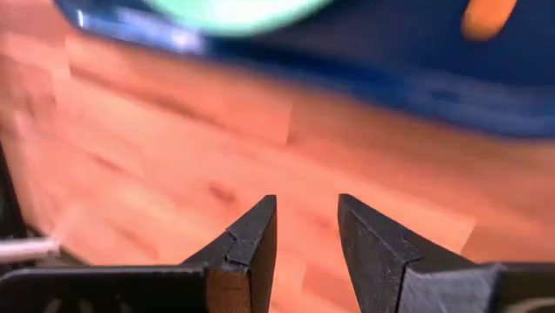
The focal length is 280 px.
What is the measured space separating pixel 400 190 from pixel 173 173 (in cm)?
22.6

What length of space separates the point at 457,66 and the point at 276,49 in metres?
0.117

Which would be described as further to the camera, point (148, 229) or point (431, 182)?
point (148, 229)

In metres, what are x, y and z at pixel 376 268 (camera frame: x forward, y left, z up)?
(0.072, -0.026, -0.029)

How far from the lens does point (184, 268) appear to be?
0.035 meters

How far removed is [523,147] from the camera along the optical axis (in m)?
0.161

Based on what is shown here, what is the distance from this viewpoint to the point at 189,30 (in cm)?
23.0

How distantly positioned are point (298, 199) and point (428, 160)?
10.7cm

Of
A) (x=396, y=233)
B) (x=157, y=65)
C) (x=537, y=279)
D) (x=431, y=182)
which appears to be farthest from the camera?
(x=157, y=65)

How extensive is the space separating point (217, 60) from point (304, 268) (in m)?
0.199

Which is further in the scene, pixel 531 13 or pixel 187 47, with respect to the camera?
pixel 187 47

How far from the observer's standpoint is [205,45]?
0.725 ft

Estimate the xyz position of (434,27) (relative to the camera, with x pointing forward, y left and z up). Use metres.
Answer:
(0.160, -0.090, 0.074)

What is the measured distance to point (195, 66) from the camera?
24.7 centimetres

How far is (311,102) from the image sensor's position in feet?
0.689

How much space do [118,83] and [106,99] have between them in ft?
0.103

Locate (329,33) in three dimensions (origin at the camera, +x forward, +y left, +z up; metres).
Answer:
(0.187, -0.035, 0.081)

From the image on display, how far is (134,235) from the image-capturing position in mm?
383

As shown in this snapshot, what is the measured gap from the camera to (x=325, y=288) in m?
0.262

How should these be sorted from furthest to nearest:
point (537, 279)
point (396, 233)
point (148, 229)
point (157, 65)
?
point (148, 229)
point (157, 65)
point (396, 233)
point (537, 279)

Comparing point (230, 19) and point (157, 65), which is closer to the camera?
point (230, 19)

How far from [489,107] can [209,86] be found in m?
0.203

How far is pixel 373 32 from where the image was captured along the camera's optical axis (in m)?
0.175
